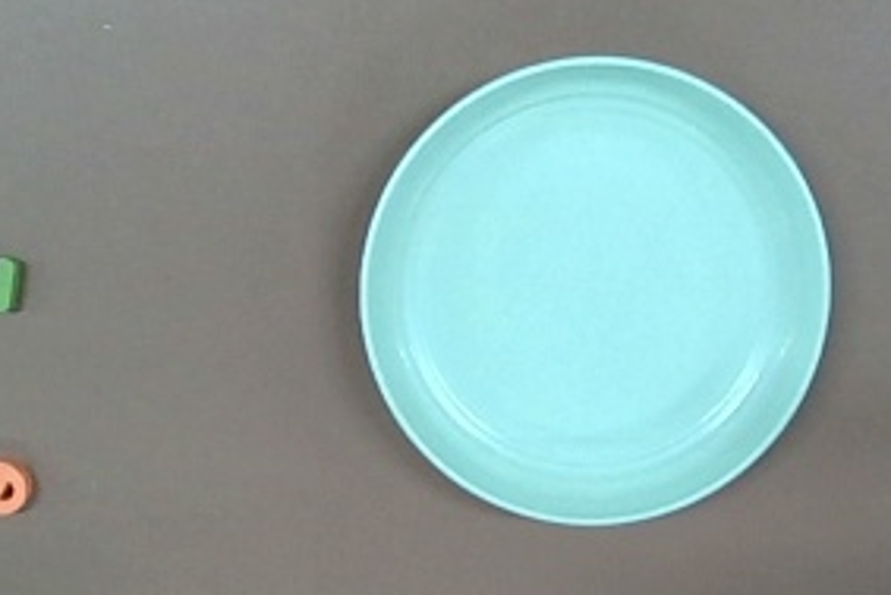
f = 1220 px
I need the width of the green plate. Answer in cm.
19.8 centimeters
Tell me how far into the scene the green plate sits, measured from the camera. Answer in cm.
53.4 centimeters
